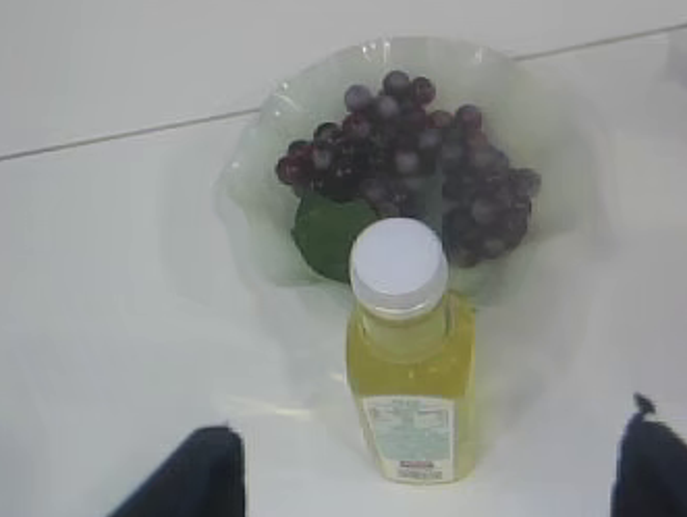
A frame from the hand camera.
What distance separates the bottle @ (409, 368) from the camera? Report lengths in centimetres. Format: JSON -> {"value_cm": 46.0}
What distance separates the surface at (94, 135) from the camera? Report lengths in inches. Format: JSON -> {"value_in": 29.2}
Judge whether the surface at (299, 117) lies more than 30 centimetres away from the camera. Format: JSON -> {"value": true}
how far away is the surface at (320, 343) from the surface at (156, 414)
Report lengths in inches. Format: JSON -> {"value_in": 4.2}
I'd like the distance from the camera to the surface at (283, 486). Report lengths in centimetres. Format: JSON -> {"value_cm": 58.9}
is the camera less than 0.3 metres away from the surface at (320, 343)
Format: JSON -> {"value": false}
